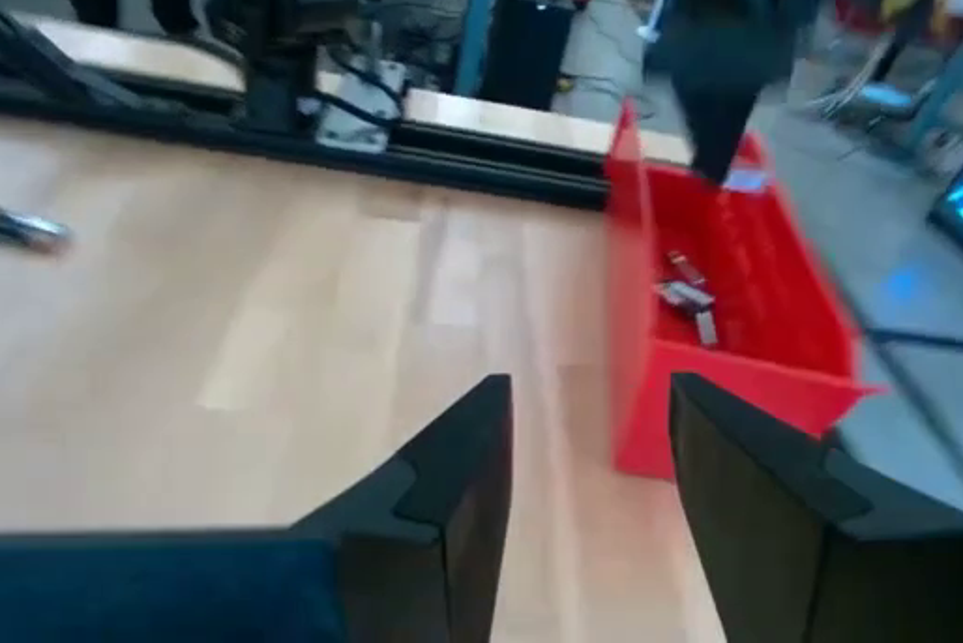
<question>How far is the battery seen at [25, 231] from the end of the gripper fingers? Tell me briefly.</question>
<answer>About 39.3 centimetres.</answer>
